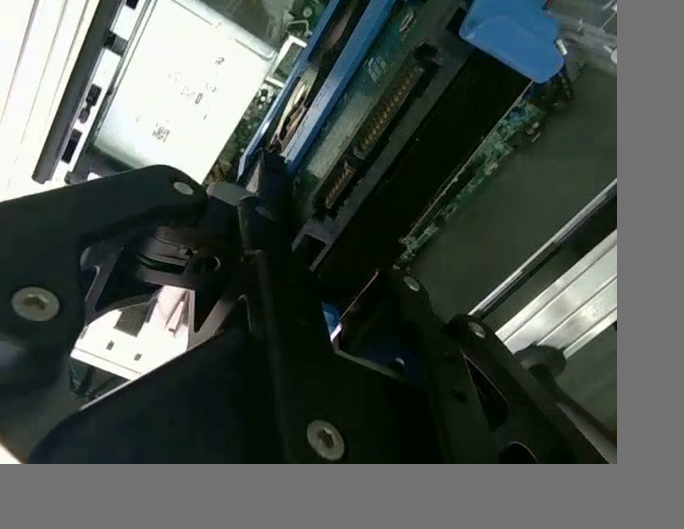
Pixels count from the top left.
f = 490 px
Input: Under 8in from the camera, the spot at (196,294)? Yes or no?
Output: yes
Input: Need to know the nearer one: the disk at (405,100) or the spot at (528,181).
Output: That would be the disk at (405,100).
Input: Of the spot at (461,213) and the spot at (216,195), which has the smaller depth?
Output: Should be the spot at (216,195).
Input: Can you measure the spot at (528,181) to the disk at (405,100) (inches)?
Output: Close to 14.4in.
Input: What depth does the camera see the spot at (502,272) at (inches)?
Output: 15.2in from the camera.
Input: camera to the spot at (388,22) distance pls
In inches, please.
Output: The spot at (388,22) sits about 4.9in away.
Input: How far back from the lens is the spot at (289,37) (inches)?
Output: That's 15.9in.
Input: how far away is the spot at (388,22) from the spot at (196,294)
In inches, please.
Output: Somewhere around 3.3in.
